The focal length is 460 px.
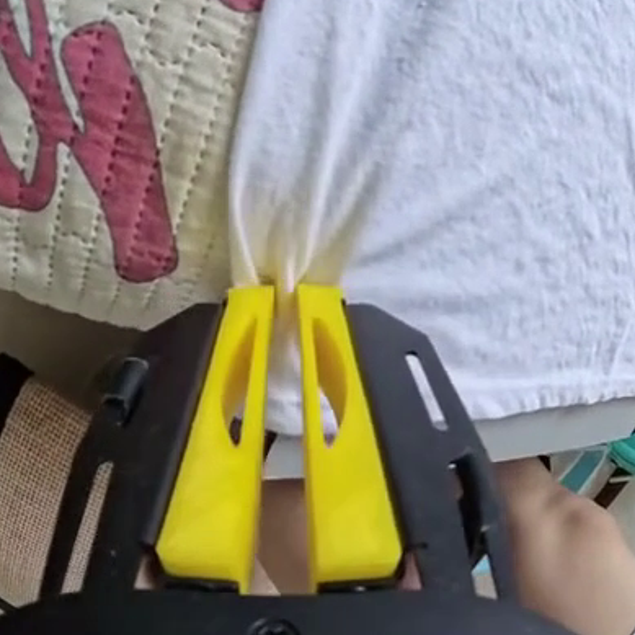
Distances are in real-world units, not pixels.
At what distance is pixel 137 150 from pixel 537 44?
170 millimetres

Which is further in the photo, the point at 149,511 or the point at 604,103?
the point at 604,103

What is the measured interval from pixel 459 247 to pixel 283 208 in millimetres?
88

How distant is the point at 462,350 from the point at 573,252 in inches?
3.27

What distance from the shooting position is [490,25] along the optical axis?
152mm

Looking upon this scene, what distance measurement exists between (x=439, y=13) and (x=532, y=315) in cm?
16.8

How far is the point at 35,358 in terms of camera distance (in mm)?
565

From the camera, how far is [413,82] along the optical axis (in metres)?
0.154

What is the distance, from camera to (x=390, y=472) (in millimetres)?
76

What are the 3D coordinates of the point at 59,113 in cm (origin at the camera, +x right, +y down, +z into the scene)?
(-7.8, -6.1, 11.5)

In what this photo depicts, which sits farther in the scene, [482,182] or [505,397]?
[505,397]

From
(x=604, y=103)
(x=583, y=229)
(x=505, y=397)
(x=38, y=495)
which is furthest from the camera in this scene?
(x=38, y=495)

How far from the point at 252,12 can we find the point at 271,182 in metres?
0.057

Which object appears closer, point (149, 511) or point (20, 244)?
point (149, 511)

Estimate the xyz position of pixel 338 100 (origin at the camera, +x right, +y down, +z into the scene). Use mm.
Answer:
(8, -74, 145)

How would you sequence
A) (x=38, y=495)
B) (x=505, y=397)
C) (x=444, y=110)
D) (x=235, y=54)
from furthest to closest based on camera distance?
(x=38, y=495)
(x=505, y=397)
(x=444, y=110)
(x=235, y=54)

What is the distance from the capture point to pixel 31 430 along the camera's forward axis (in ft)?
1.288

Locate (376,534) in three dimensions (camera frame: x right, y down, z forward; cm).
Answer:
(1.0, 3.4, 6.8)

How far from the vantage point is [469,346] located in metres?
0.235

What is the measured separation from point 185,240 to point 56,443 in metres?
0.351

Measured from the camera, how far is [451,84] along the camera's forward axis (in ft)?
0.521

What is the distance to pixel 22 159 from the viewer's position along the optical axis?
117 millimetres

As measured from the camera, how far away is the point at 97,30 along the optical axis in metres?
0.108
